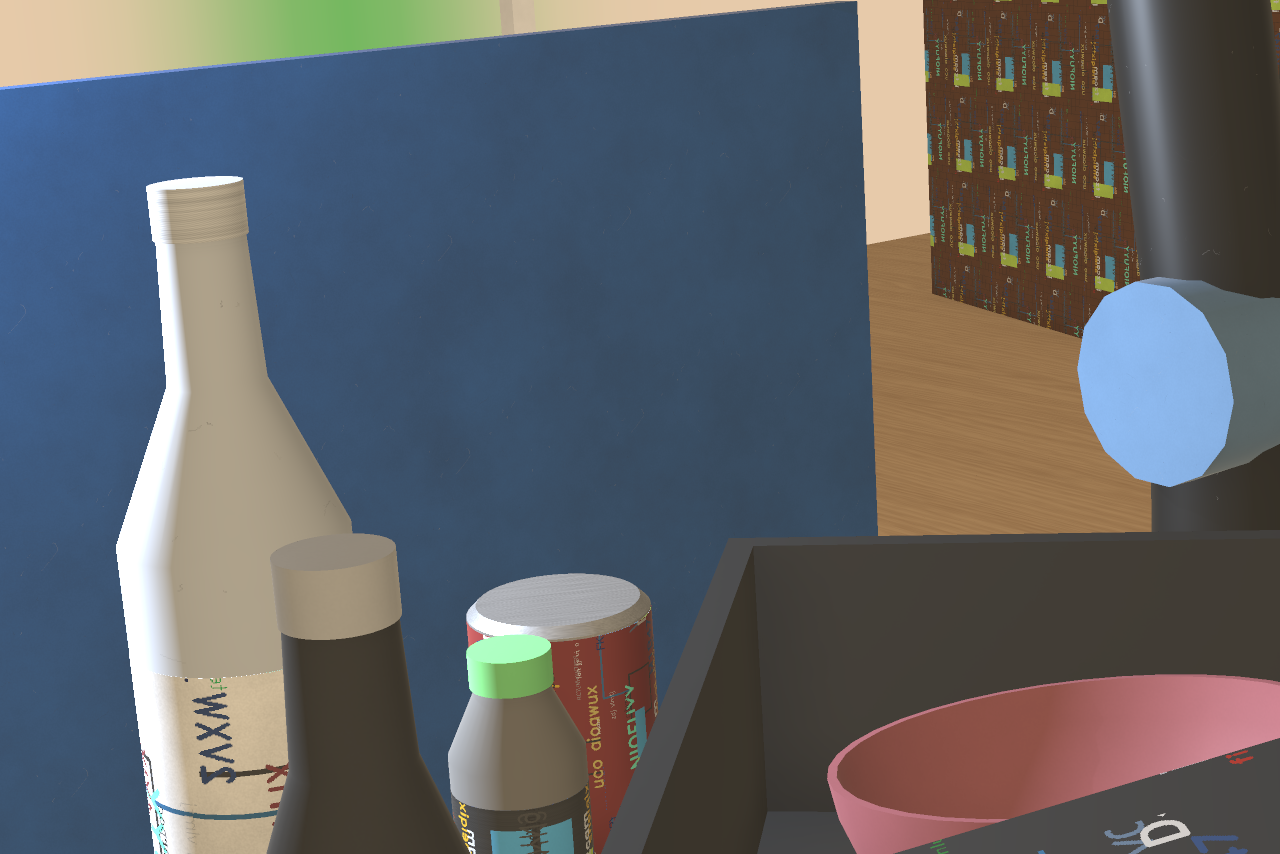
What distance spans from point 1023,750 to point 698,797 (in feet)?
0.388

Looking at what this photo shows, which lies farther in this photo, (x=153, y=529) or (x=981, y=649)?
(x=981, y=649)

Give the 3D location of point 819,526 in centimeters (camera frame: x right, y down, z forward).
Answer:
(11.5, 6.4, 136.8)

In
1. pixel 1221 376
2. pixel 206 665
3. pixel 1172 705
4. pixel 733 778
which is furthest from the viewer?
pixel 1221 376

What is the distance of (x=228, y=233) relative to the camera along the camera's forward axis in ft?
2.178

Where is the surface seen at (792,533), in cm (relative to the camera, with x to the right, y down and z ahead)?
(9.7, 6.8, 135.5)

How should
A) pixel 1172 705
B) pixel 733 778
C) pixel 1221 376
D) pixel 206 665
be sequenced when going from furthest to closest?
pixel 1221 376 → pixel 733 778 → pixel 1172 705 → pixel 206 665

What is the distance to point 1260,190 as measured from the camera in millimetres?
870

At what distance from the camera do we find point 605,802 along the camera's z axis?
0.837m

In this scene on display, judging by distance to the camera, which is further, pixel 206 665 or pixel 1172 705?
pixel 1172 705

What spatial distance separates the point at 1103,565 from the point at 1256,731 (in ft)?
0.513

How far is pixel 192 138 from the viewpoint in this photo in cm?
107.7

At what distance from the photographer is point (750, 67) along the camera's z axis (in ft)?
4.191

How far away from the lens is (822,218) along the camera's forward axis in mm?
1329

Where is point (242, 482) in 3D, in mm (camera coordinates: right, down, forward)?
(-124, 17, 666)

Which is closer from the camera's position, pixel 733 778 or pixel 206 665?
pixel 206 665

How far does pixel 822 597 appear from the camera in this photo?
0.872 metres

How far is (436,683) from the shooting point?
3.985ft

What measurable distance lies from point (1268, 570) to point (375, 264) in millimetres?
518

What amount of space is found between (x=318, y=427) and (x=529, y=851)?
44.6 cm

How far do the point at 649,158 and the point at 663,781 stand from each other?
0.656 m

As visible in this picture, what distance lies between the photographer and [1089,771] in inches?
28.88

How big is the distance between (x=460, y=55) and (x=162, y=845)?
575mm
